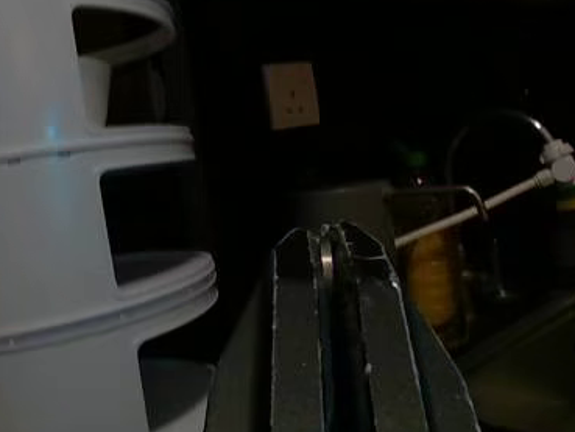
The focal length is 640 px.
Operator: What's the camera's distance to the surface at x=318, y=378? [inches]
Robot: 2.9
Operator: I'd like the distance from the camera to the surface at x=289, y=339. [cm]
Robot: 7.7
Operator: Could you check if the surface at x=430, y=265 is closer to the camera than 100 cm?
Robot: Yes
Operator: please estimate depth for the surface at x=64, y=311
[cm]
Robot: 35.8
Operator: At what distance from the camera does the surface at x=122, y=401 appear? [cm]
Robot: 37.7
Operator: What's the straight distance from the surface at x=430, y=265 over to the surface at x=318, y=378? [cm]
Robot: 77.7
